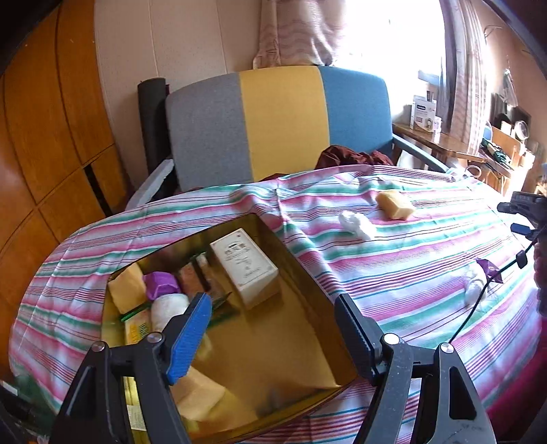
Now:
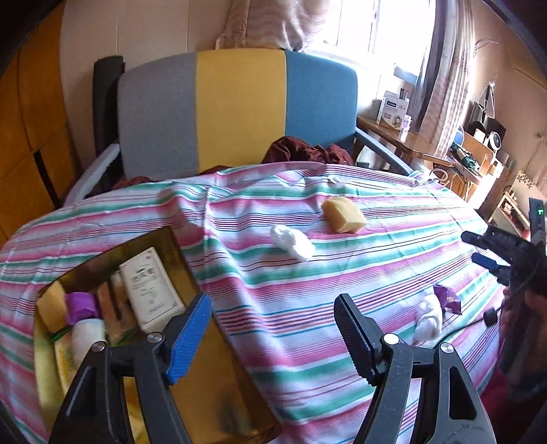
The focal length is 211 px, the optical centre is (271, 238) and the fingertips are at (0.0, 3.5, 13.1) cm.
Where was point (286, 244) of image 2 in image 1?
[354, 225]
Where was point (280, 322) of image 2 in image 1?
[355, 287]
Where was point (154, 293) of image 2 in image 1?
[249, 261]
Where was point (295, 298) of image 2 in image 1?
[365, 268]
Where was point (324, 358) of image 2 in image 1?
[394, 315]
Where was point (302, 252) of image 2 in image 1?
[367, 232]
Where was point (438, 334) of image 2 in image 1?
[484, 299]
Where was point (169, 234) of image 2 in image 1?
[255, 218]
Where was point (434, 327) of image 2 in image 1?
[481, 290]
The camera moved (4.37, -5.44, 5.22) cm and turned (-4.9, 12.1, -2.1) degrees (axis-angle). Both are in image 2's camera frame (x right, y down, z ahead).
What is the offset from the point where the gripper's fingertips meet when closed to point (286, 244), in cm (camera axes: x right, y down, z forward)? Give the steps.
In image 1: (354, 225)
Lens distortion: small
Corrected for the turn = (354, 225) rotated by (4.9, -12.1, 2.1) degrees = (307, 210)
Parallax in y = 210 - 244 = -34 px
Pixels from centre = 210 - 238 = -28 px
Depth = (focal length * move down - pixels from centre * move ahead) / parallax = (211 * (-5.44) - (-28) * 5.22) / (-34) = (-1147.84 - (-146.16)) / (-34) = -1001.68 / (-34) = 29.5 cm
Right of the camera = (x - centre x) * depth / focal length = (286 - 271) * 29.5 / 211 = 2.1 cm
Down from the camera = (y - centre y) * depth / focal length = (244 - 238) * 29.5 / 211 = 0.8 cm
Offset = (right, down, depth) - fingertips = (2.1, 0.8, 29.5) - (0.0, 3.5, 13.1) = (2.1, -2.7, 16.4) cm
Is that point where the fingertips would close? no
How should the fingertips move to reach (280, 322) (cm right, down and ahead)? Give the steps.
In image 1: (355, 287)
Lens distortion: small
Corrected for the turn = (355, 287) rotated by (4.9, -12.1, 2.1) degrees = (304, 268)
Parallax in y = 268 - 322 = -54 px
Pixels from centre = 268 - 238 = 30 px
Depth = (focal length * move down - pixels from centre * move ahead) / parallax = (211 * (-5.44) - 30 * 5.22) / (-54) = (-1147.84 - 156.6) / (-54) = -1304.44 / (-54) = 24.2 cm
Right of the camera: about 1.1 cm
Down from the camera: about 10.2 cm
Offset = (right, down, depth) - fingertips = (1.1, 10.2, 24.2) - (0.0, 3.5, 13.1) = (1.1, 6.7, 11.1) cm
Is that point where the fingertips would close? no
